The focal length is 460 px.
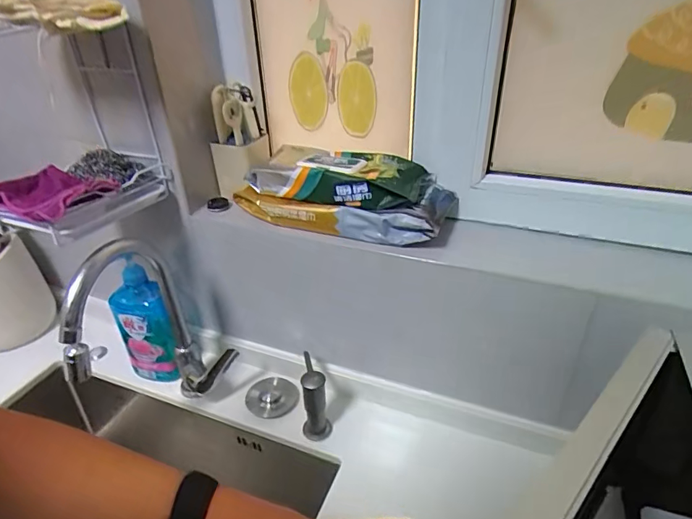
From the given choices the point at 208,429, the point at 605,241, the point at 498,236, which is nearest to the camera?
the point at 605,241

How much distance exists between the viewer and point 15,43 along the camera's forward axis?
765 mm

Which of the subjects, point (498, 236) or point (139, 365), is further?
point (139, 365)

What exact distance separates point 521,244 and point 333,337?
1.127ft

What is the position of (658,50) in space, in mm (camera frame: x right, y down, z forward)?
(347, -232, 515)

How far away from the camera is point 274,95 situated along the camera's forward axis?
2.602 feet

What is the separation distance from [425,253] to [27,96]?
73.8 cm

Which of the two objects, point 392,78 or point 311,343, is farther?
point 311,343

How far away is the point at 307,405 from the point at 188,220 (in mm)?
358

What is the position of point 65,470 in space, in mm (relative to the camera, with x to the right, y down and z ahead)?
(-196, 148, 325)

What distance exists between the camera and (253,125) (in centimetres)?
75.8

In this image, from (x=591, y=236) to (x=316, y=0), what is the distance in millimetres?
504

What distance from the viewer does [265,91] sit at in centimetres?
78.8

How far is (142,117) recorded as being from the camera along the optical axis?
673 millimetres

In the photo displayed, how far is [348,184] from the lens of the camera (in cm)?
63.3

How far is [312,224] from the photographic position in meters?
0.680

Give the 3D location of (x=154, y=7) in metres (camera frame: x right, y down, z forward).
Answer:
(-0.286, -0.375, 0.691)

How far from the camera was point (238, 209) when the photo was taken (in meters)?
0.745

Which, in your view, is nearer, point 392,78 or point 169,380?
point 392,78

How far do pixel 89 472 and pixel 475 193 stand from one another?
0.570 meters

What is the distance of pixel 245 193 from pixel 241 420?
1.219 feet

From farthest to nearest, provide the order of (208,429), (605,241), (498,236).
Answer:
(208,429) > (498,236) > (605,241)

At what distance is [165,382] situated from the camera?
829 millimetres
